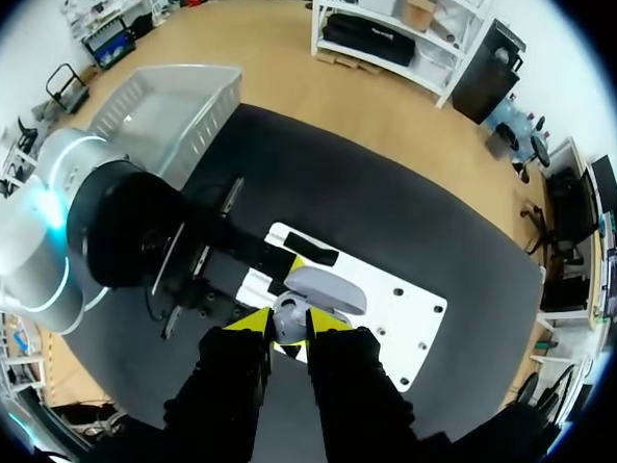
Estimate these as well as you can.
The camera sees pixel [312, 195] at a depth of 32cm.
Between pixel [157, 135] and pixel [441, 152], the one more in the foreground is pixel [157, 135].
Pixel [157, 135] and pixel [432, 361] sit about 66cm from each other.
From the viewpoint of this photo, pixel [305, 229] is 31cm away.
Looking through the camera, pixel [432, 361] is about 27cm away.
Seen from the camera, pixel [238, 51] lies at a depth of 142cm.
